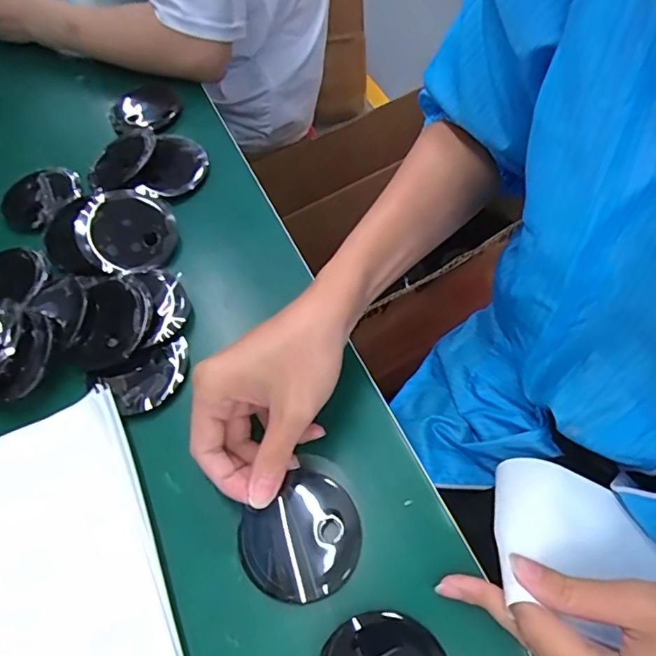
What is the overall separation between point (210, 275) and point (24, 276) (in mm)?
173

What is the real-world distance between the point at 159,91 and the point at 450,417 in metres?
0.49

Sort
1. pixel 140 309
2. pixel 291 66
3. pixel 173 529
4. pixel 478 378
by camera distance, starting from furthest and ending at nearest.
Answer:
pixel 291 66
pixel 478 378
pixel 140 309
pixel 173 529

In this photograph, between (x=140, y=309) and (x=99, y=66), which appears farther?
(x=99, y=66)

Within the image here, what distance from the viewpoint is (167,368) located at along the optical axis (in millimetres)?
398

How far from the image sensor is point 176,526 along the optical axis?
1.189 feet

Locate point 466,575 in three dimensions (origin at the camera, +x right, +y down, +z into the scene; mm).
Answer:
(83, 147, 309)

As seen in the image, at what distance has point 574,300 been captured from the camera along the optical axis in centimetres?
31.5

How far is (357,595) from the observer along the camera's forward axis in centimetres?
31.9

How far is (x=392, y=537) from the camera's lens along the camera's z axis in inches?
13.17

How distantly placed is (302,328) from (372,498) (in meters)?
0.12

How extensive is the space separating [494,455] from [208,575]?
0.846 ft

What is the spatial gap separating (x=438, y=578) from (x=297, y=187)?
70.5 centimetres

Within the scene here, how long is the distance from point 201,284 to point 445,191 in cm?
21.9

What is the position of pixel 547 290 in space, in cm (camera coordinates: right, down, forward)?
(13.2, -2.2, 31.2)

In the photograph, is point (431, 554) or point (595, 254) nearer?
point (595, 254)

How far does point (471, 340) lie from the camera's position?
1.705 feet

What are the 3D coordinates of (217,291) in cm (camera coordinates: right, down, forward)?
(-9.8, -3.2, 45.9)

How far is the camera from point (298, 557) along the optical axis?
32.9cm

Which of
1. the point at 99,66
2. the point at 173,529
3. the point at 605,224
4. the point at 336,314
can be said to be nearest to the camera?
the point at 605,224

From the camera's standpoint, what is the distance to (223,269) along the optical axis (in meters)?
0.49

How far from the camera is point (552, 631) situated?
0.865 feet

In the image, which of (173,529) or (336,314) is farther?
(173,529)
